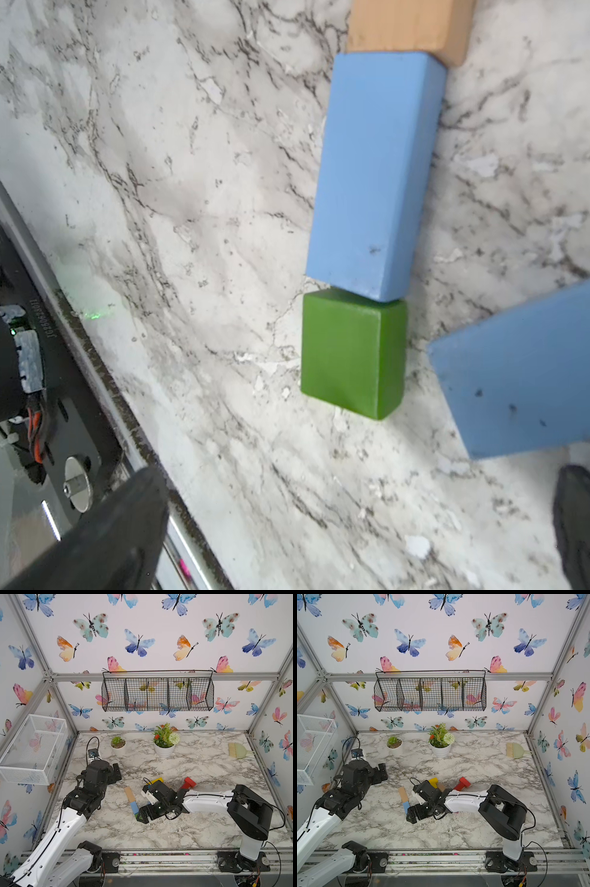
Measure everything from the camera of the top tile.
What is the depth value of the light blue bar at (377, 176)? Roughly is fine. roughly 11 centimeters
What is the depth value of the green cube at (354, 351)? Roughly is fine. roughly 12 centimeters
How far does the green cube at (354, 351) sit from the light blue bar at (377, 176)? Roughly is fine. roughly 5 centimeters
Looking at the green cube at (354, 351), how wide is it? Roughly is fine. roughly 3 centimeters
